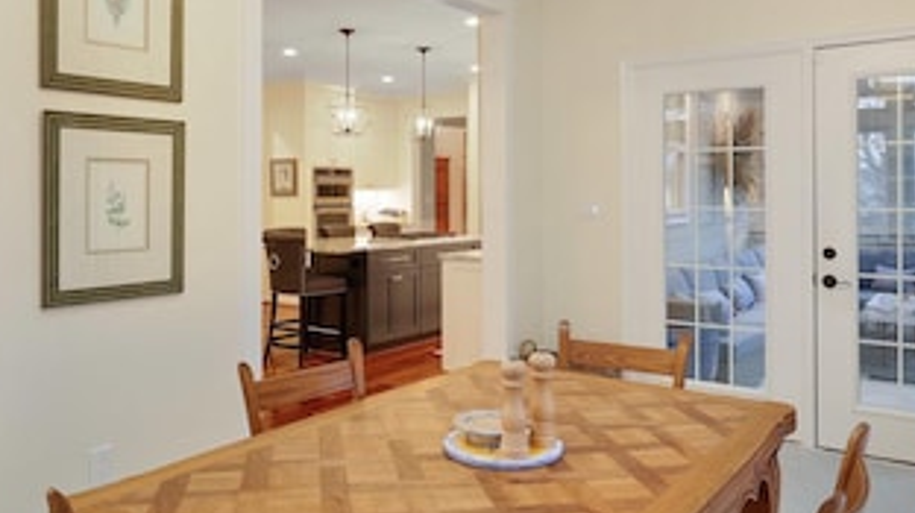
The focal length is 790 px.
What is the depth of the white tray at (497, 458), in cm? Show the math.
Edges: (442, 448), (562, 458)
True size ≈ 24.3 cm
Size in the image = √((562 − 442)² + (458 − 448)²) = 120 px
Distance = focal length × true size / size in the image = 790 × 24.3 / 120 = 160.0 cm
